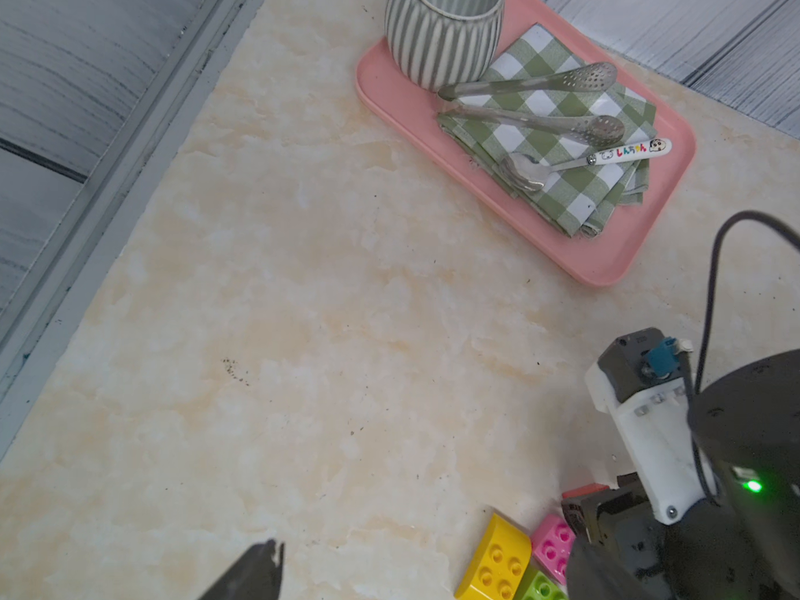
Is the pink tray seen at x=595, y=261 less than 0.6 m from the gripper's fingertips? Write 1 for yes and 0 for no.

1

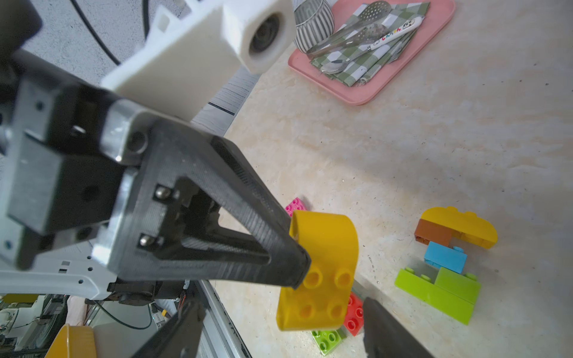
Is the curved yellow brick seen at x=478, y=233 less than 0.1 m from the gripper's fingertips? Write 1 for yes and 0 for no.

0

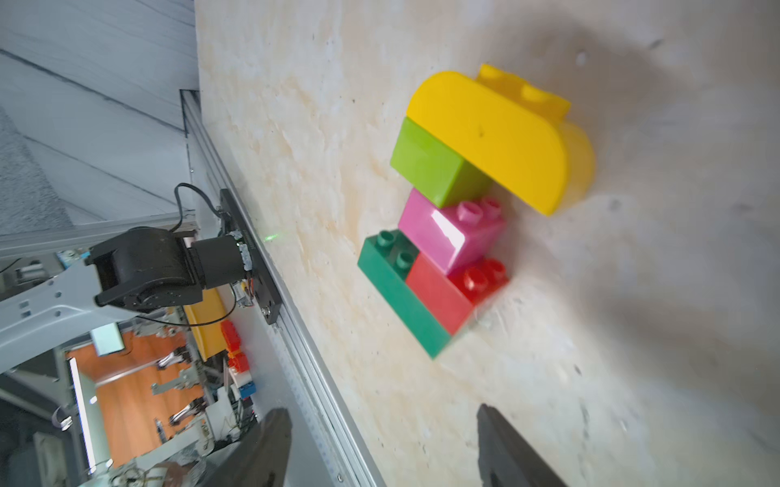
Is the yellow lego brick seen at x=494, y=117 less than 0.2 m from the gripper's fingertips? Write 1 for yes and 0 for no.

1

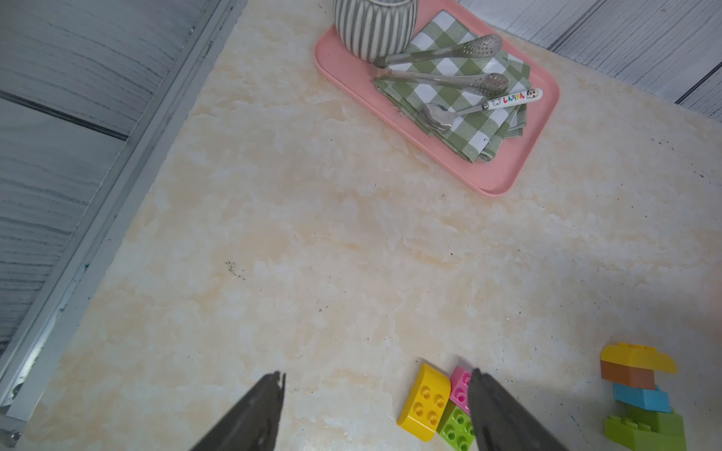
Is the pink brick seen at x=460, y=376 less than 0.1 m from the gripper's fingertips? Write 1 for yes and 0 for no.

0

